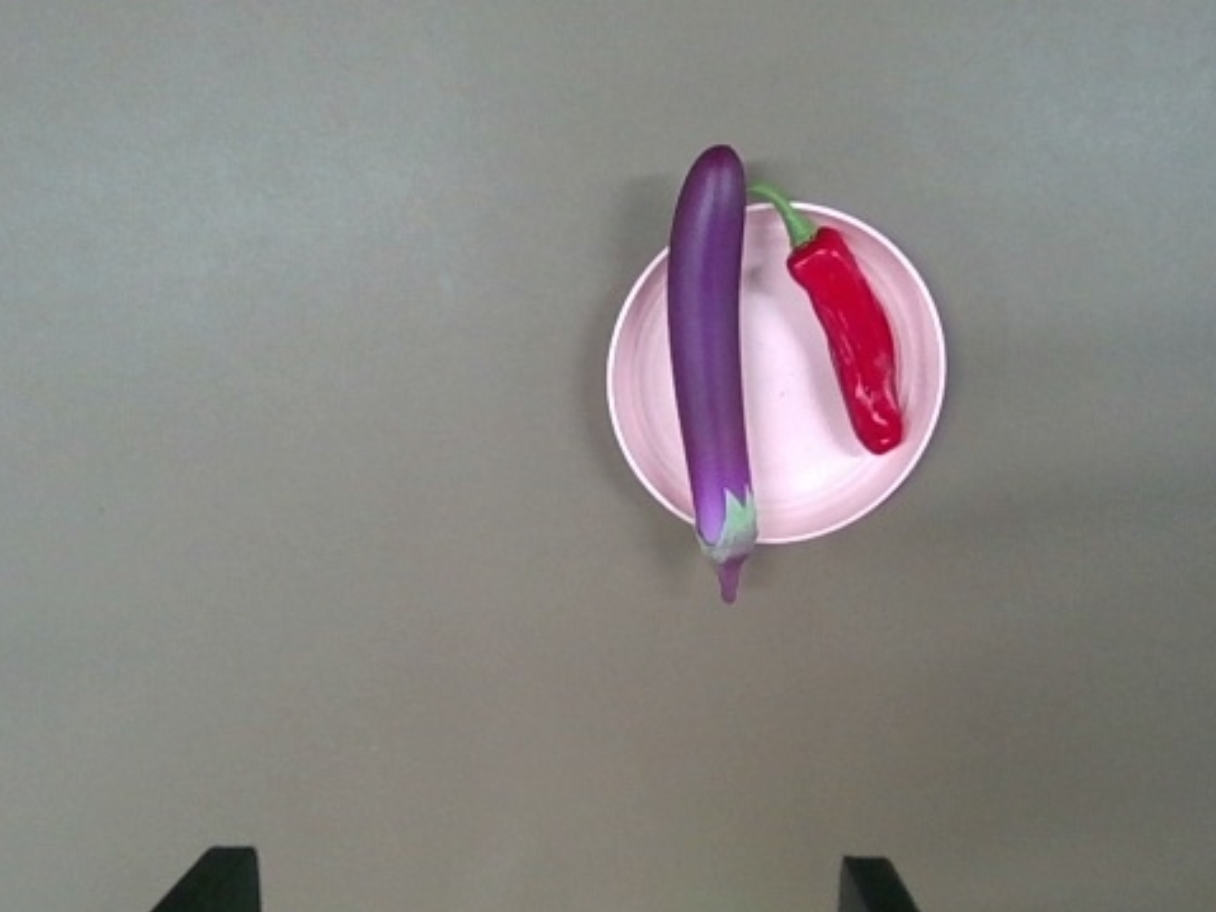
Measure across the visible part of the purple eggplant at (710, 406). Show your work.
True size ≈ 23.1 cm
Opposite edges: (703, 154), (716, 570)
Apparent size = √((716 - 703)² + (570 - 154)²) = 416 px
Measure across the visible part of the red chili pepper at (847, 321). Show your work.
True size ≈ 14.4 cm
Opposite edges: (800, 214), (900, 442)
Apparent size = √((900 - 800)² + (442 - 214)²) = 249 px
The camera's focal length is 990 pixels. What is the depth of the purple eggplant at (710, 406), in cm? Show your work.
Distance from the camera = focal length × true size / apparent size = 990 × 23.1 / 416 = 55.0 cm
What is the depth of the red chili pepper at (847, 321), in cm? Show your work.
Distance from the camera = focal length × true size / apparent size = 990 × 14.4 / 249 = 57.3 cm
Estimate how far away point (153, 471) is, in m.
0.619
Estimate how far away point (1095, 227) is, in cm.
57.8
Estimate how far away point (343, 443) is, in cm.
61.5
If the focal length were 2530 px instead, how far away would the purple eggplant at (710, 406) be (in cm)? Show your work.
Distance from the camera = focal length × true size / apparent size = 2530 × 23.1 / 416 = 140.5 cm
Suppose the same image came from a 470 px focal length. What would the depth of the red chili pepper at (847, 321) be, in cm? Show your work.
Distance from the camera = focal length × true size / apparent size = 470 × 14.4 / 249 = 27.2 cm
